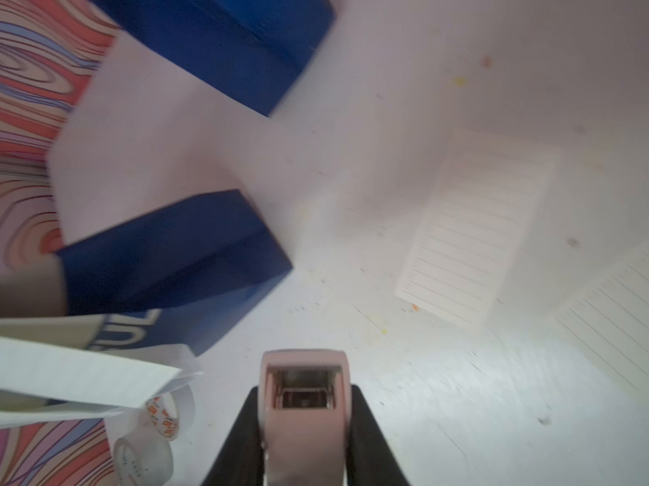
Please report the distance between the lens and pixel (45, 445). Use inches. Looks like 20.0 in.
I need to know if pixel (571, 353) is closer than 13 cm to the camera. nope
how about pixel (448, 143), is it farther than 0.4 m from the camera nope
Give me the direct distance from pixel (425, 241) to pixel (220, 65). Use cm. Estimated: 22.7 cm.
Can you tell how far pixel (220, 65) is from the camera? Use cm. Looks like 23.3 cm.
